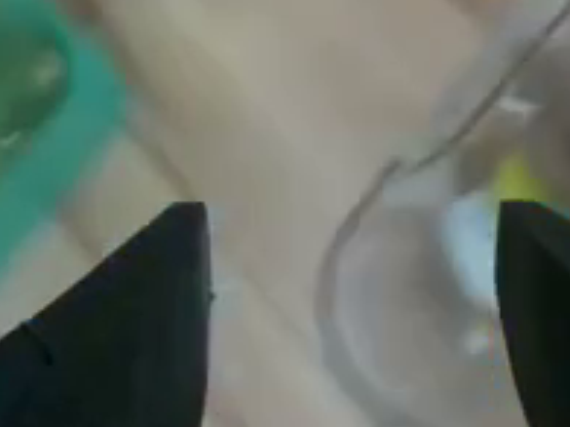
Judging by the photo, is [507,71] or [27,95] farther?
[27,95]

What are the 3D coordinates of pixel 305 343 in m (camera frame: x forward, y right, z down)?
(0.344, 0.007, 0.045)

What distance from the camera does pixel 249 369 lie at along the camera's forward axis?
1.143ft

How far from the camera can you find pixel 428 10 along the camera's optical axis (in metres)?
0.336

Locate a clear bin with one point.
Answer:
(524, 68)

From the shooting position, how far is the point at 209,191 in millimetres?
354

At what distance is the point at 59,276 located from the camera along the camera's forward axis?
0.367 meters

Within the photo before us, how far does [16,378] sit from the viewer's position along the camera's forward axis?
67mm

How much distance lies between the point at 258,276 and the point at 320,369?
3.9cm

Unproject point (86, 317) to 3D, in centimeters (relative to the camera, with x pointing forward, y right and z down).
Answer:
(7.7, -1.6, 0.8)

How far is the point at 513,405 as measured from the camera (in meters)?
0.326

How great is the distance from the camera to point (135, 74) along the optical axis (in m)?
0.361

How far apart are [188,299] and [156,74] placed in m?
0.281

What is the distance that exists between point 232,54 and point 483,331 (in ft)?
0.440

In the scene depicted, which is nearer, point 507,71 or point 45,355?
point 45,355

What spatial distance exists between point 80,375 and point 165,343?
0.013m

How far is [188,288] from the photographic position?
0.088 m
